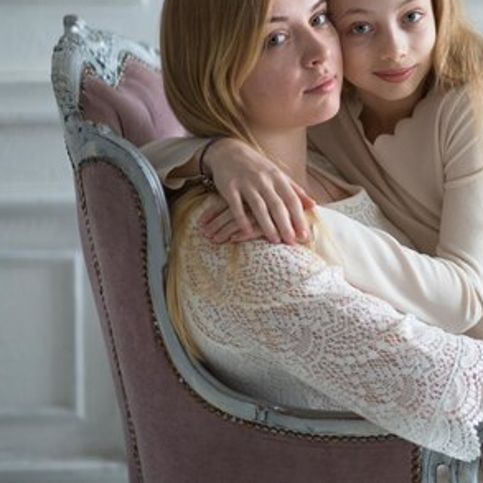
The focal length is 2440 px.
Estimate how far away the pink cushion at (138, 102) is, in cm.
336.2
